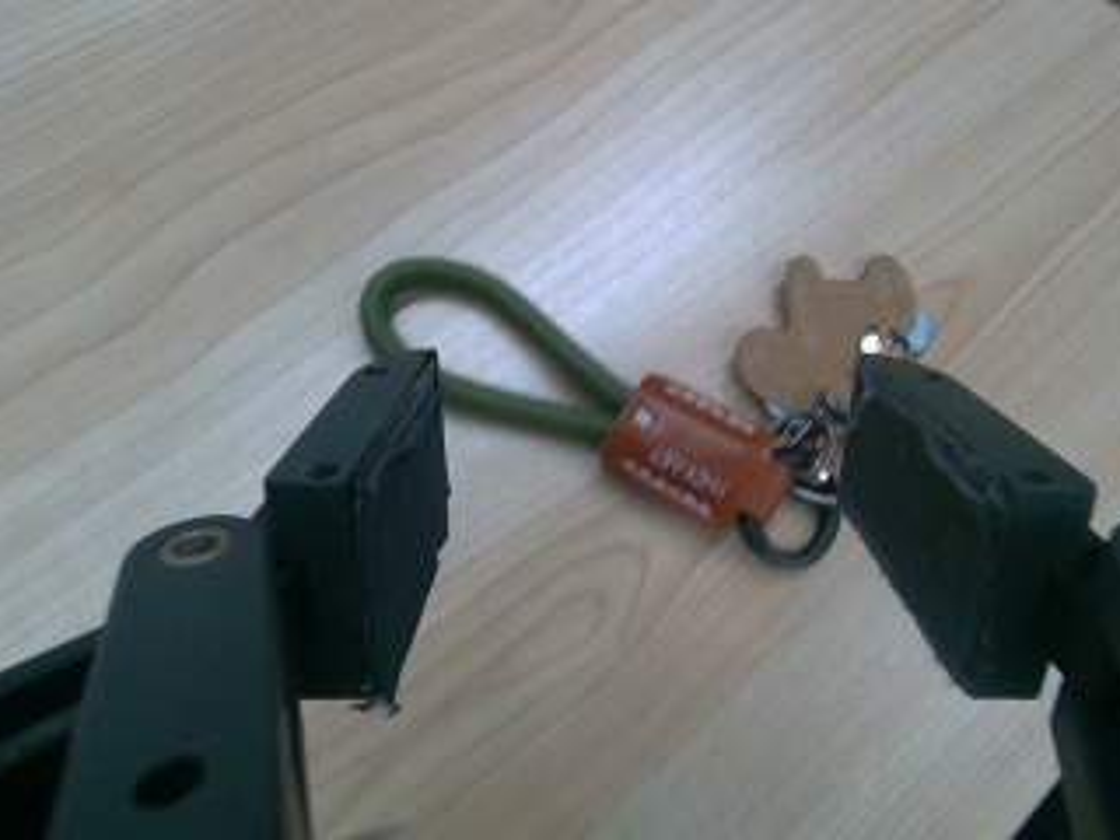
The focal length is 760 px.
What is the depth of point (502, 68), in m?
0.20
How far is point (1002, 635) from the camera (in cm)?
7.7
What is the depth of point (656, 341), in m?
0.19
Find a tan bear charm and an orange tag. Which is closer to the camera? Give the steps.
Tan bear charm: at (796, 358), depth ~ 18.7 cm
Orange tag: at (687, 449), depth ~ 16.6 cm
Comparison: 16.6 < 18.7
Answer: orange tag
